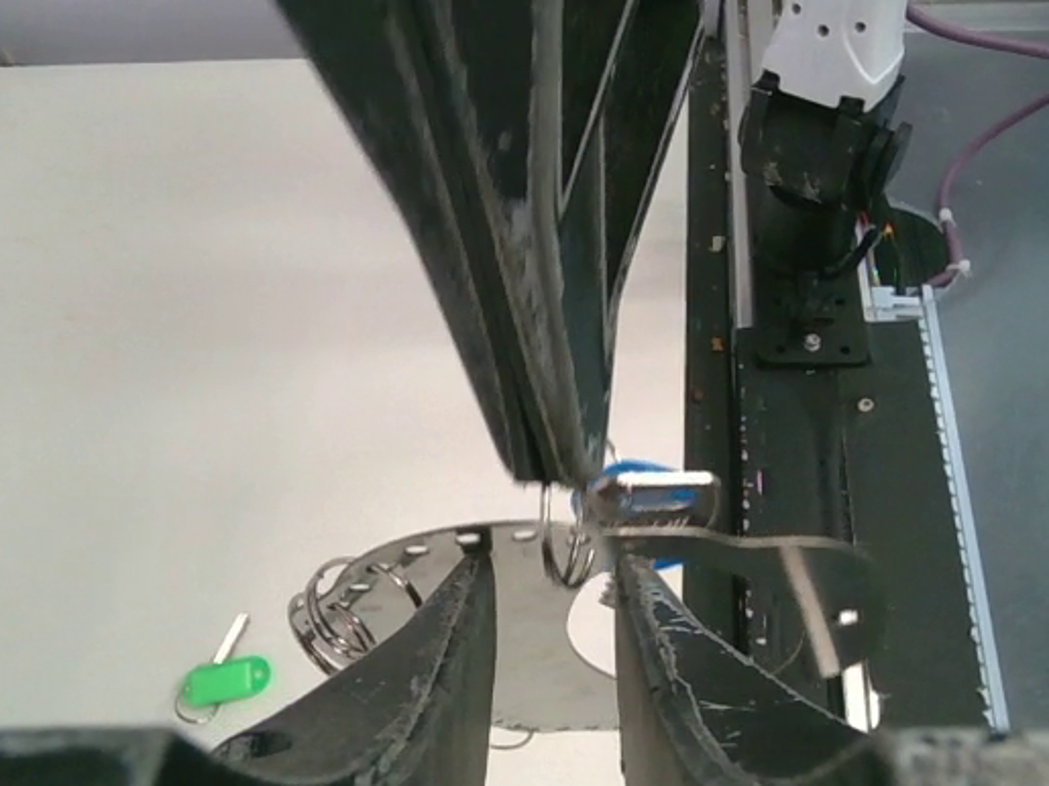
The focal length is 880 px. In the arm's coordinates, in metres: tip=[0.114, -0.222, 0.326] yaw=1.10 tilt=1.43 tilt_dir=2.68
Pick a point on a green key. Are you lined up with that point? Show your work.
Green key: at (231, 679)
Spot straight below the gripper: (553, 571)
Offset right in the image ≈ -0.206 m
Offset up in the image ≈ 0.088 m, after correcting for the viewing angle (in raw pixels, the point is below the landing spot)
Image right, in the arm's axes = (cos(yaw), sin(yaw)) = (cos(1.10), sin(1.10)) = (0.454, 0.891)
Image up, in the arm's axes = (-sin(yaw), cos(yaw)) = (-0.891, 0.454)
Move = offset right × image right + offset up × image up = -0.206 × (0.454, 0.891) + 0.088 × (-0.891, 0.454) = (-0.172, -0.144) m
Goal = tip + move = (0.114, -0.222) + (-0.172, -0.144) = (-0.058, -0.366) m
Distance to move = √((-0.172)² + (-0.144)²) = 0.224 m
Lined up (within 0.02 m)? 0.224 ≥ 0.02, so no
